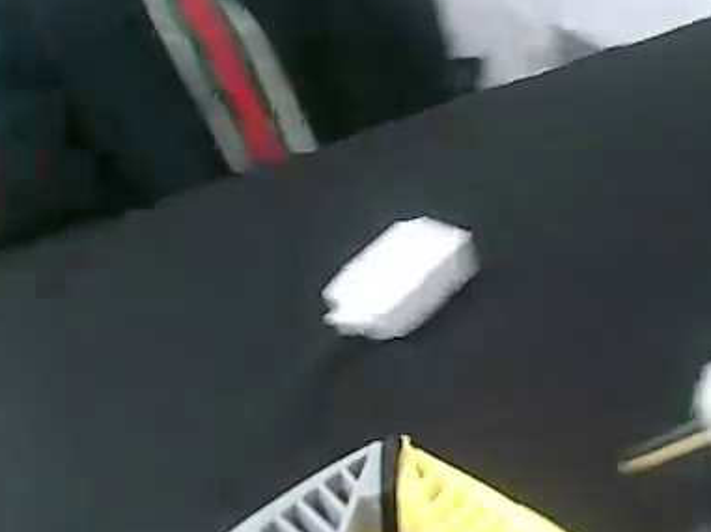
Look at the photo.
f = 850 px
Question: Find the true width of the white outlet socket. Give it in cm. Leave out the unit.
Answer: 6.1

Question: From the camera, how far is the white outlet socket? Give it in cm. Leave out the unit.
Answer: 31.6

